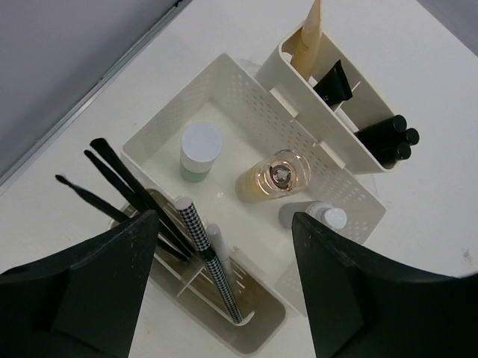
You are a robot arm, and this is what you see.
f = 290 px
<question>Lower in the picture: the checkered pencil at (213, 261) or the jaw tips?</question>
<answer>The checkered pencil at (213, 261).</answer>
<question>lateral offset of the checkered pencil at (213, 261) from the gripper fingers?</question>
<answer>Left 0.3 in.</answer>
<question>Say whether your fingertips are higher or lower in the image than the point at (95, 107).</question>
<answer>Lower.</answer>
